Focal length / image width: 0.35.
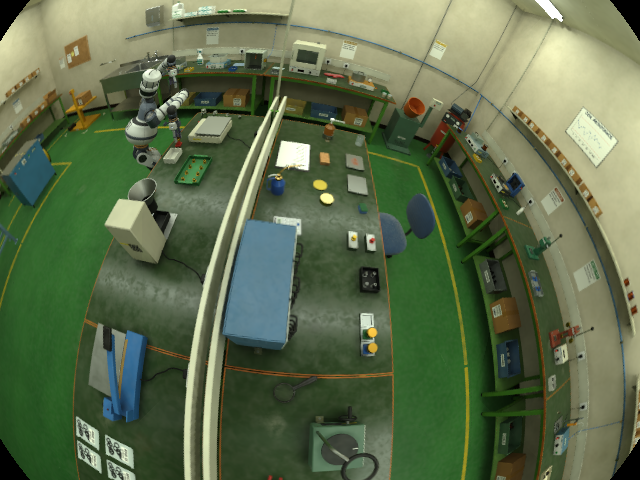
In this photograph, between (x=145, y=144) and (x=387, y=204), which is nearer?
(x=145, y=144)

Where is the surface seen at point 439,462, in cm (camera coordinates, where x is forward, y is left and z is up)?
(112.5, -108.0, -201.0)

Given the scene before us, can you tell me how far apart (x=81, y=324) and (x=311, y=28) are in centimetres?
436.5

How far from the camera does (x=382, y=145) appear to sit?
3.314 m

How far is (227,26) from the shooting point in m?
2.078

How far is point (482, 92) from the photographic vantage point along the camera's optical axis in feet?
8.538

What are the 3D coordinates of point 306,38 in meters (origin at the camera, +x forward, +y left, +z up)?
(2.365, 0.195, 2.912)

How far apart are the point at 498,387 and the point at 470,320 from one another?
0.829m

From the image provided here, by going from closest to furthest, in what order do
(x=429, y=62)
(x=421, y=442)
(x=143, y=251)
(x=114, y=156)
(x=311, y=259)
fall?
(x=143, y=251) < (x=311, y=259) < (x=421, y=442) < (x=114, y=156) < (x=429, y=62)

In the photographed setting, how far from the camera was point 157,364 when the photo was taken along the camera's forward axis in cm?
66.2

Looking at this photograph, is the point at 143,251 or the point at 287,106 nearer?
the point at 143,251

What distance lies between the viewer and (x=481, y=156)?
2.441 metres

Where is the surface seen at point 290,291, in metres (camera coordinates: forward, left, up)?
(0.676, 0.090, -0.157)

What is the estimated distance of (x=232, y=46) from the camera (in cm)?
238.2

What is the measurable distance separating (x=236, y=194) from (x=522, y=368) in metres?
3.182

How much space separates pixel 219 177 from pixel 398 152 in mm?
2983

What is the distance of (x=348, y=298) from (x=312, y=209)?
20.61 inches

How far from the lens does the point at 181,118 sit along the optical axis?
2.771 m

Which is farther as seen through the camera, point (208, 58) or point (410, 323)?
point (208, 58)

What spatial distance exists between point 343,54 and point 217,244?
11.095ft

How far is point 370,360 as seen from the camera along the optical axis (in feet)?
2.873

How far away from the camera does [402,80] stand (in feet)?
9.311

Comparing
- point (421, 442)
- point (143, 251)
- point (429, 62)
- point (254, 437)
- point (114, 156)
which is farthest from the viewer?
point (429, 62)
